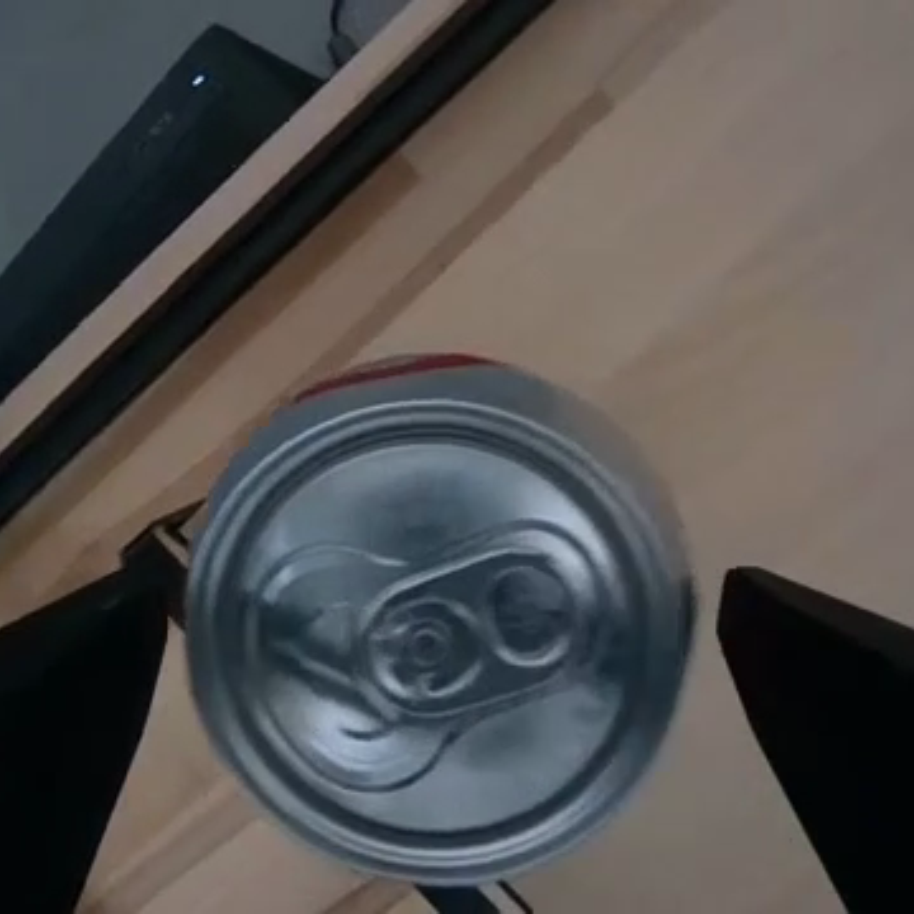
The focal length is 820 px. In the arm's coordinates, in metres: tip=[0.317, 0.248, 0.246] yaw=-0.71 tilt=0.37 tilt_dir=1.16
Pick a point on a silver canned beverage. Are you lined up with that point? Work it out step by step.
Silver canned beverage: at (440, 608)
Going straight down, the gripper lands at: (452, 608)
Error right in the picture: about -0.001 m
Error up in the picture: about 0.004 m
Picture right, in the arm's axes = (cos(yaw), sin(yaw)) = (cos(-0.71), sin(-0.71)) = (0.758, -0.652)
Picture up, in the arm's axes = (-sin(yaw), cos(yaw)) = (0.652, 0.758)
Move = error right * picture right + error up * picture up = -0.001 * (0.758, -0.652) + 0.004 * (0.652, 0.758) = (0.002, 0.004) m
Goal = tip + move = (0.317, 0.248) + (0.002, 0.004) = (0.319, 0.252) m
Distance to move = sqrt(0.002^2 + 0.004^2) = 0.004 m
Lined up (within 0.02 m)? 0.004 < 0.02, so yes
